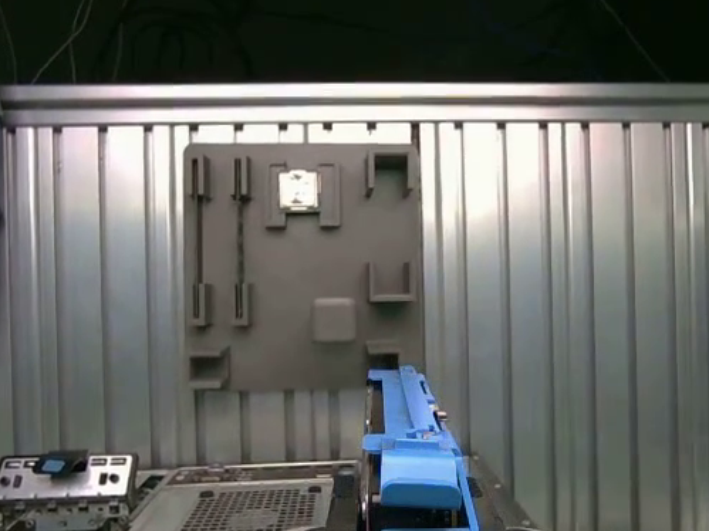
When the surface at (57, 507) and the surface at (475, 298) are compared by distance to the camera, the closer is the surface at (57, 507).
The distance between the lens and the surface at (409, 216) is 505 millimeters.
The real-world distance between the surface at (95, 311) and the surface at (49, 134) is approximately 162 millimeters.
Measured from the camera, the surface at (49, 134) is 507 millimeters away.
